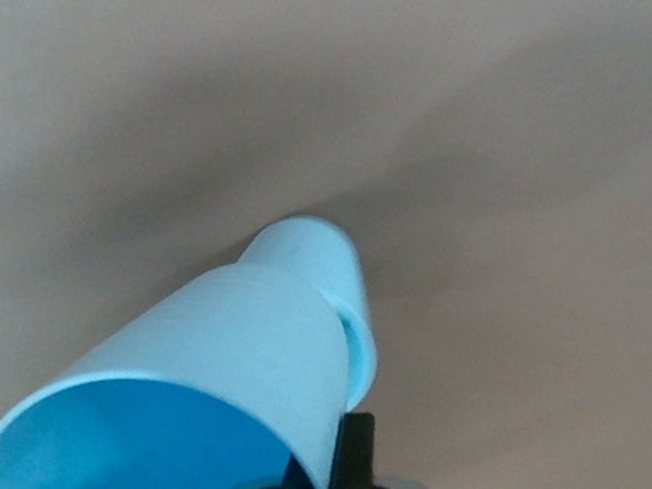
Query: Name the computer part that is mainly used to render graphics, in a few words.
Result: The graphics card (GPU)
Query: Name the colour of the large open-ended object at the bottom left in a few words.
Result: Light blue
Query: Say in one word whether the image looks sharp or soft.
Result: Soft
Query: what is distance between the sky blue cup at (200, 381) and the point at (415, 293)
Round it.
Result: About 9 inches apart.
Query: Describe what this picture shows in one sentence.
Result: Two light blue cup-like objects, one in front of the other, are seen close up against a plain greyish-brown surface, with a black part at the bottom edge.
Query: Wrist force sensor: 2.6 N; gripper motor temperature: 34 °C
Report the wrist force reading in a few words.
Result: 2.6 N
